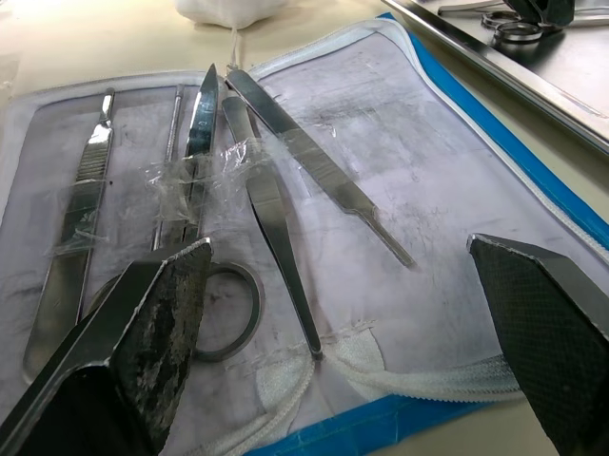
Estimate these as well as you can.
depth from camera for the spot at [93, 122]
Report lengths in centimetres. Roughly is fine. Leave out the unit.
16

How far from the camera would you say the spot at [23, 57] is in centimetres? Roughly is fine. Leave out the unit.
22

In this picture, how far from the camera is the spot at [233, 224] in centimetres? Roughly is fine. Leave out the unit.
11

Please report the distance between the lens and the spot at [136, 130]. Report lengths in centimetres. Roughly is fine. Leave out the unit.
15

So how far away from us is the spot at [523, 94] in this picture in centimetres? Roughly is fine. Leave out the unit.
15

